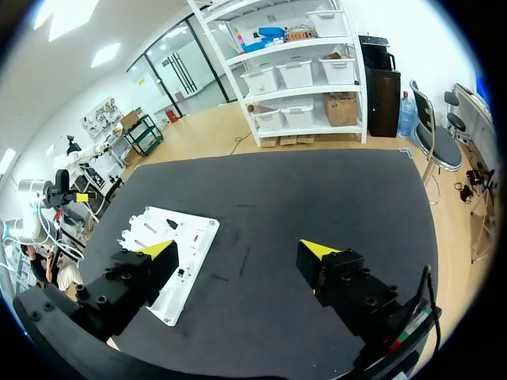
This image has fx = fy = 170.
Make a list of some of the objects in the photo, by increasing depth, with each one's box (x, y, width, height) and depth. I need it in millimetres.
white plastic panel: [119, 207, 100, 119]; 351 mm
white plastic bin: [319, 58, 36, 27]; 883 mm
white plastic bin: [276, 56, 37, 33]; 1053 mm
white metal shelf: [244, 77, 117, 26]; 1056 mm
cardboard box: [324, 93, 33, 34]; 1147 mm
white plastic bin: [241, 63, 38, 32]; 1204 mm
white plastic bin: [281, 97, 33, 32]; 1314 mm
white metal shelf: [257, 117, 105, 21]; 1353 mm
cardboard box: [297, 135, 18, 9]; 1483 mm
white plastic bin: [252, 102, 32, 29]; 1502 mm
cardboard box: [280, 135, 17, 11]; 1546 mm
cardboard box: [261, 137, 17, 10]; 1653 mm
cardboard box: [120, 111, 19, 20]; 2603 mm

